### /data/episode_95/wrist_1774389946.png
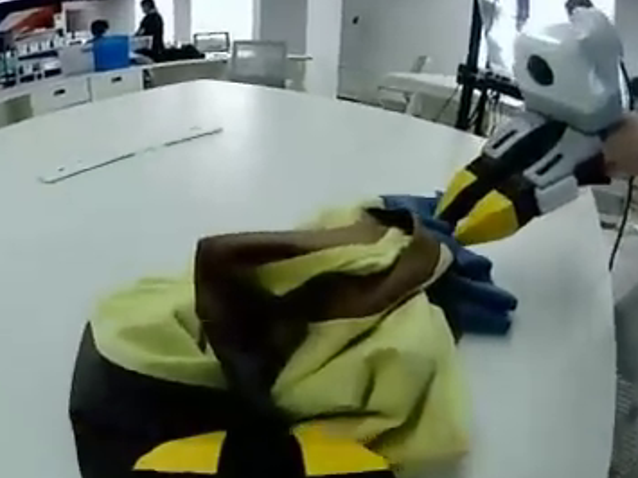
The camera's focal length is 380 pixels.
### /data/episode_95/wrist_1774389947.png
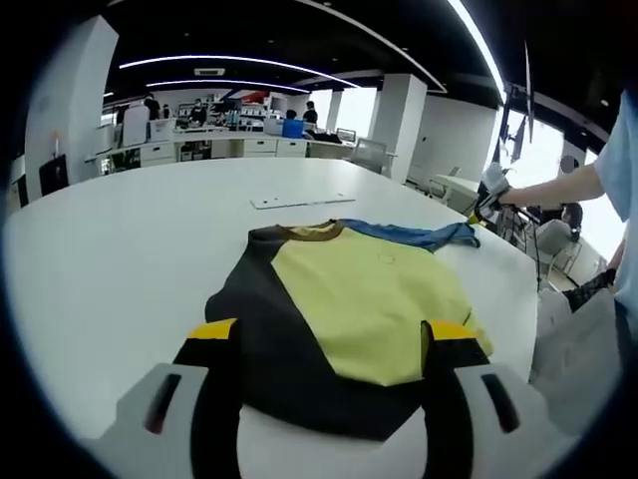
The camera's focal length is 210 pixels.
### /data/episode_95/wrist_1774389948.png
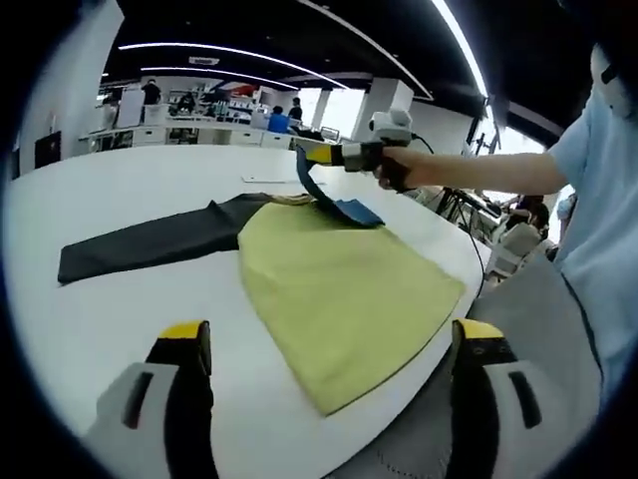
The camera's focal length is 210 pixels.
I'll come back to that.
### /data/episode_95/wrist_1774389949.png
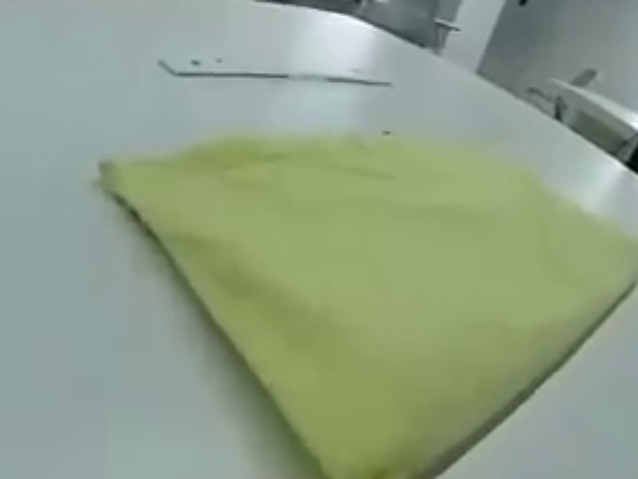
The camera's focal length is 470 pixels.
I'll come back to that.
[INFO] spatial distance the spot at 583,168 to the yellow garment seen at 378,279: 51.1 centimeters
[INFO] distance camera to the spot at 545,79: 439.7 centimeters
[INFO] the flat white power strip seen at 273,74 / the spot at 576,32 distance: 491.0 centimeters
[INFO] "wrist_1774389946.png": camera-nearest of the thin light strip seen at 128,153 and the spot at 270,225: the spot at 270,225
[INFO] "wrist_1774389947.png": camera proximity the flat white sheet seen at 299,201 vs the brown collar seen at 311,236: the brown collar
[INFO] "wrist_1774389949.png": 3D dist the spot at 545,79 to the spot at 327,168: 503.8 centimeters
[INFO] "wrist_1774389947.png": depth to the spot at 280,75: 483.2 centimeters
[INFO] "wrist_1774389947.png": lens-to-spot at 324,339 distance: 18.5 centimeters
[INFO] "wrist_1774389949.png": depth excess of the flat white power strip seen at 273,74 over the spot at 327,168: 17.7 centimeters
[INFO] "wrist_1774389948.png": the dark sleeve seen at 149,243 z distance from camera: 21.8 centimeters
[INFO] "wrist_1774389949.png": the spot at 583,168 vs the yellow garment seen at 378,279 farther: the spot at 583,168
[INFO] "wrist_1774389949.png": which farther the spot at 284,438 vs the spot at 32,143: the spot at 32,143
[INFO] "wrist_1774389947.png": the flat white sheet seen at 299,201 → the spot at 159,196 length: 39.0 centimeters
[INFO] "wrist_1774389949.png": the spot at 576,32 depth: 403.5 centimeters
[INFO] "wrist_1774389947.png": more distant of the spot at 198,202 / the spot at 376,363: the spot at 198,202
